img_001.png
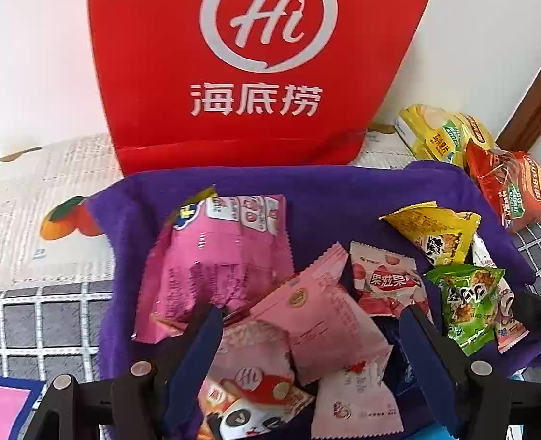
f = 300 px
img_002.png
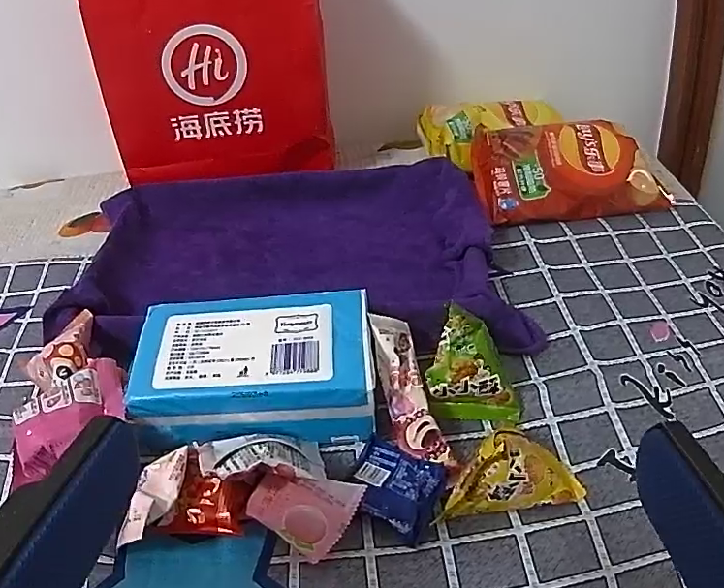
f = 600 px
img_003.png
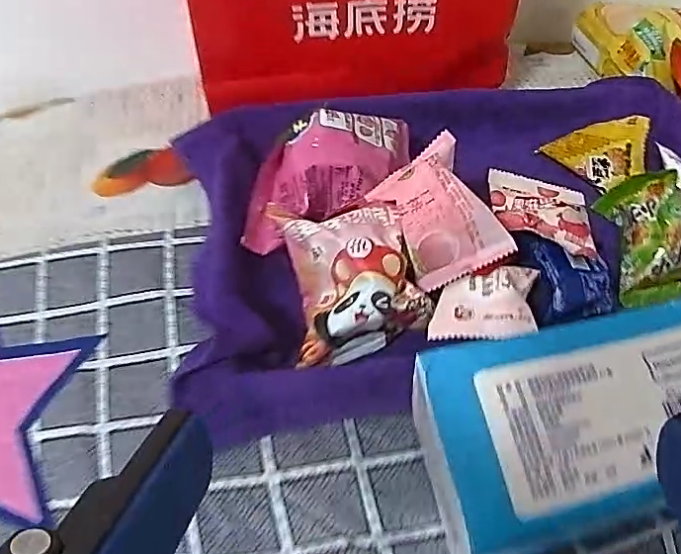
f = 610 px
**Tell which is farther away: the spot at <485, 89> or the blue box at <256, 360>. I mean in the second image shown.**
The spot at <485, 89>.

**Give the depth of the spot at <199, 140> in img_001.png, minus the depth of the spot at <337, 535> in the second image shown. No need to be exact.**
-9 centimetres.

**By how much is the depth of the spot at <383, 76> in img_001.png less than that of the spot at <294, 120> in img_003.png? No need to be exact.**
19 centimetres.

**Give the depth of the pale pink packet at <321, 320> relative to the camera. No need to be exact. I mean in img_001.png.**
13 centimetres.

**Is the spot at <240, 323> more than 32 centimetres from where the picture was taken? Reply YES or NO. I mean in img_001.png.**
NO.

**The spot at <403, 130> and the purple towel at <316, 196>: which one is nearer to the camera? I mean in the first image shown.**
The purple towel at <316, 196>.

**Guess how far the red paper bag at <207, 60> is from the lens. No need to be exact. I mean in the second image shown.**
52 centimetres.

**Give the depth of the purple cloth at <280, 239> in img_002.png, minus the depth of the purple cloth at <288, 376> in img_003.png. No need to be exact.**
28 centimetres.

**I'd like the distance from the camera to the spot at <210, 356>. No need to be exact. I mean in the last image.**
27 centimetres.

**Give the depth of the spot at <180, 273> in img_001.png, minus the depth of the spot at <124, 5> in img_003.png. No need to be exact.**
-29 centimetres.

